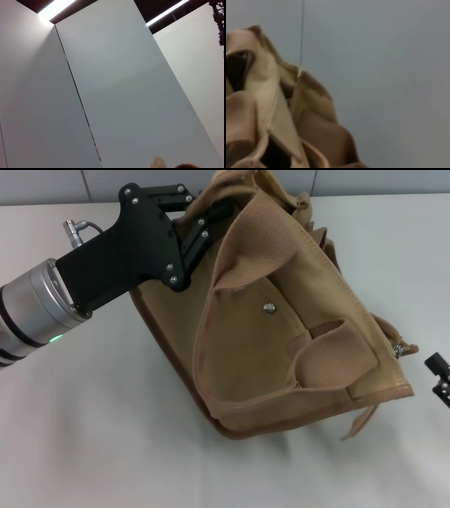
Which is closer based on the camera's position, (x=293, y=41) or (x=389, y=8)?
(x=389, y=8)

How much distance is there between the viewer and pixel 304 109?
0.326 metres

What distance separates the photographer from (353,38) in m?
0.715

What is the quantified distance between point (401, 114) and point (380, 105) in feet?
0.166

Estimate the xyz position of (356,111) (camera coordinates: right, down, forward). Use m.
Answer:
(0.041, 0.059, 0.687)

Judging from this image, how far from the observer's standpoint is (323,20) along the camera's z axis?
76.7 cm

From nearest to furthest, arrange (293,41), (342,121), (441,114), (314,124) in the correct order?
(314,124)
(441,114)
(342,121)
(293,41)

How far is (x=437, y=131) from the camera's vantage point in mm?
598

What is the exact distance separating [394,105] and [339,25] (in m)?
0.233

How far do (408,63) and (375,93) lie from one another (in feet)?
0.308

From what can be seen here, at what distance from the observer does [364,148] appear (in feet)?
2.194

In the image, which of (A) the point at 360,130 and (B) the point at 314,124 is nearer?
(B) the point at 314,124

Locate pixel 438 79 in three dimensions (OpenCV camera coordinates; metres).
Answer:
(0.193, -0.008, 0.605)

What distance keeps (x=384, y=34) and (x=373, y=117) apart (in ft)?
0.595

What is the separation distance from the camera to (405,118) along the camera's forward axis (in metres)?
0.632

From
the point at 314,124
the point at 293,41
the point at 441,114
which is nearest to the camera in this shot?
the point at 314,124

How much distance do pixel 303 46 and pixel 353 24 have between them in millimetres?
150

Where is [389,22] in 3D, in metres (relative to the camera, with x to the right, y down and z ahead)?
(0.111, -0.133, 0.671)

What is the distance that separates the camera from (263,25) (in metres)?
0.863

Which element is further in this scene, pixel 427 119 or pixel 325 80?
pixel 325 80

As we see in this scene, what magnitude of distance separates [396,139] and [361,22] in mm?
267

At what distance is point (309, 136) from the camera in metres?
0.318

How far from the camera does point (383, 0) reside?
682 mm
